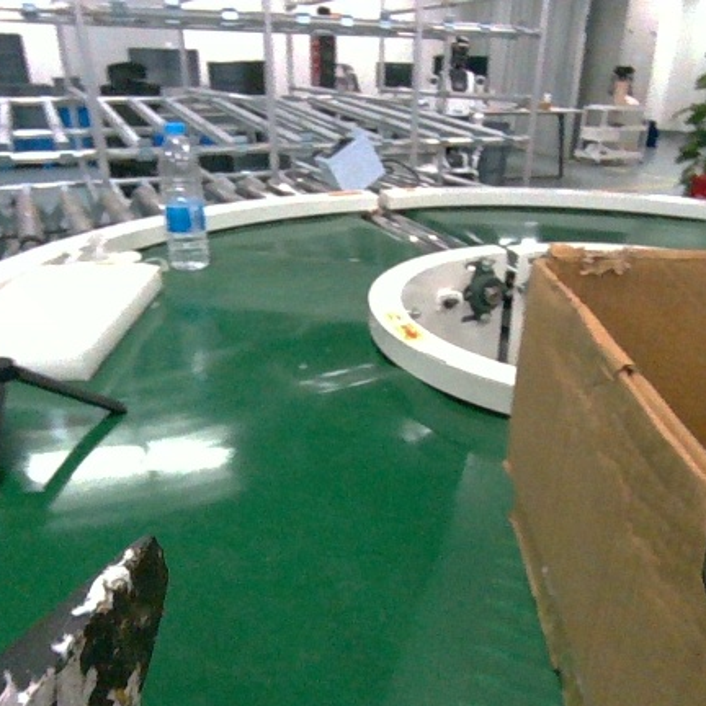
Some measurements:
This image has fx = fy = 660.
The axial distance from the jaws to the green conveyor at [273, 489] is 35.0 cm.
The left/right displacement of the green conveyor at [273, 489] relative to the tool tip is 9.9 cm to the left.
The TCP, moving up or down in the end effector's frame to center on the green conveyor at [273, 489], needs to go 25.5 cm down.
